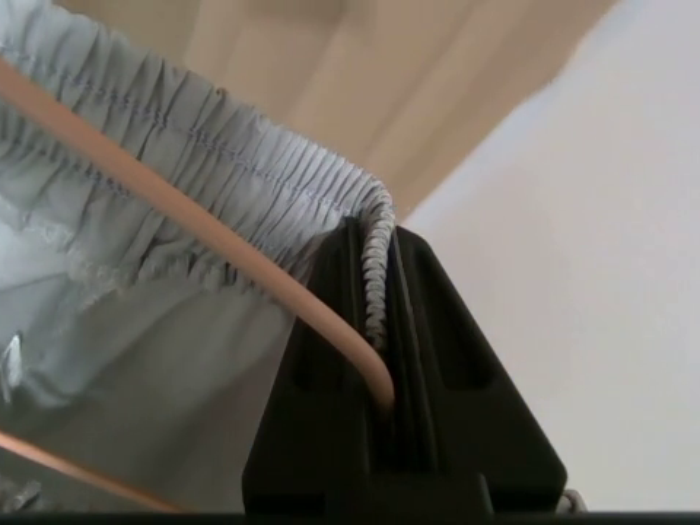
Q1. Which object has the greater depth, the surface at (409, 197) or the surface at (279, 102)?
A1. That's the surface at (409, 197).

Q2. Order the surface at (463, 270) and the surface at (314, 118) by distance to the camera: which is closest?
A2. The surface at (314, 118) is the nearer one.

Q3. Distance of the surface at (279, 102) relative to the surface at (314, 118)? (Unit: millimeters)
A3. About 73 millimetres apart.

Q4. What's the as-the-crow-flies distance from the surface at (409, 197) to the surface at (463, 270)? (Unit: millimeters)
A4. Around 210 millimetres, point to point.

